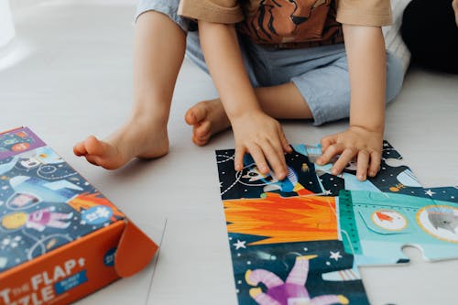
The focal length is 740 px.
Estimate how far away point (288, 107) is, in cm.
122.9
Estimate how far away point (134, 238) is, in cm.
88.5
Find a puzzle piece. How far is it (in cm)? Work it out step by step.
Location: (268, 181)
Endpoints: (220, 177), (317, 178)
Size in pixels = sqrt((317 - 220)**2 + (178 - 177)**2) = 97 px
Physical size ~ 14.0 cm
Distance = focal length * physical size / size in pixels = 740 * 14.0 / 97 = 106.8 cm
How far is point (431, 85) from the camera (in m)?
1.405
